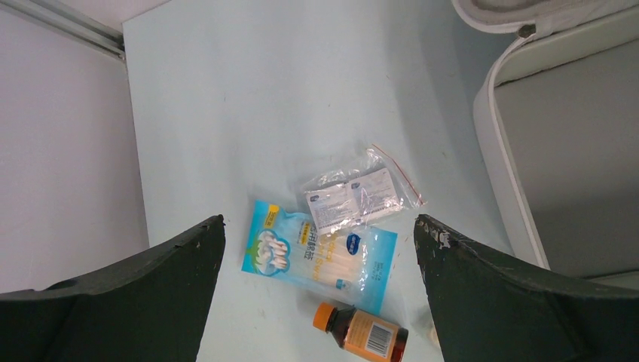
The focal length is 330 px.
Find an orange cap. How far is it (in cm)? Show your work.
Pixel: (325, 309)
Edge pixels: (318, 328), (328, 304)
Size in the image = √((328 - 318)² + (328 - 304)²) = 26 px
Actual size ≈ 2.7 cm
Depth = focal length × actual size / size in the image = 330 × 2.7 / 26 = 34.3 cm
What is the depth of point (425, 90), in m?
0.361
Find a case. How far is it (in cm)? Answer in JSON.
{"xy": [555, 112], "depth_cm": 32.0}
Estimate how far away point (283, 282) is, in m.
0.407
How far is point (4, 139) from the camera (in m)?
0.374
